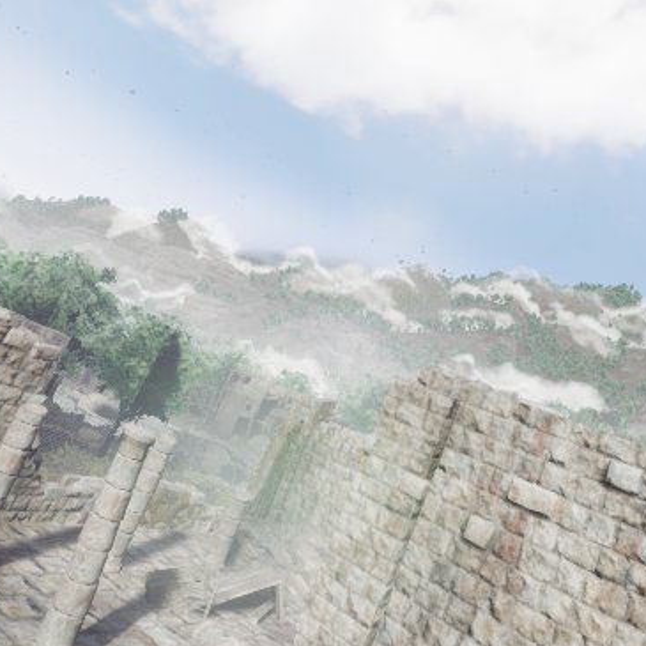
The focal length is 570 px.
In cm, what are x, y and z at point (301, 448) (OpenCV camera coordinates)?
(-71, 497, 2316)

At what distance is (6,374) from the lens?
47.3 feet

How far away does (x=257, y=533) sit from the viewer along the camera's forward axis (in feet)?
66.2

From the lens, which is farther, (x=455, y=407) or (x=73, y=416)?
(x=73, y=416)

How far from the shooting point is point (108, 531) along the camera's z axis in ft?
33.0

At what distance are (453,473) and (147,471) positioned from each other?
8.49m

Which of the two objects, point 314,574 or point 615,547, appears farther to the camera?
point 314,574

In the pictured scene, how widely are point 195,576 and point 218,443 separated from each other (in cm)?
6562

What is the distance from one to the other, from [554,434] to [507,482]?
1113 mm

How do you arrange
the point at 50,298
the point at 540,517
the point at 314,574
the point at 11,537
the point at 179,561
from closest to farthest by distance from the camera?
the point at 540,517 < the point at 11,537 < the point at 179,561 < the point at 314,574 < the point at 50,298

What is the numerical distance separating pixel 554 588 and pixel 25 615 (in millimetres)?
9567

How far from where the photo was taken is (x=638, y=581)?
26.0 ft

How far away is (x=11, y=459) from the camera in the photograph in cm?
1220

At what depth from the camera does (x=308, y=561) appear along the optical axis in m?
19.8

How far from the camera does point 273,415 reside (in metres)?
81.7

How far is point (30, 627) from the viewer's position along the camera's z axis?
11.2m

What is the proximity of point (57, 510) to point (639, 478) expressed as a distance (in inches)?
576

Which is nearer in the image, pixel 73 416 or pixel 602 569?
pixel 602 569

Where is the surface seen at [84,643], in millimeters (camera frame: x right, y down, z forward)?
(-4283, 5829, 11286)

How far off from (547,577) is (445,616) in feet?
5.81

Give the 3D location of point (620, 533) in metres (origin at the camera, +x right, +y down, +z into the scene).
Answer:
(4.40, 3.09, 8.19)

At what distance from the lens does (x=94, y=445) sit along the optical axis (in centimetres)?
3804

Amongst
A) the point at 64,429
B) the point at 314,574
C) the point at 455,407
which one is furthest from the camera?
the point at 64,429
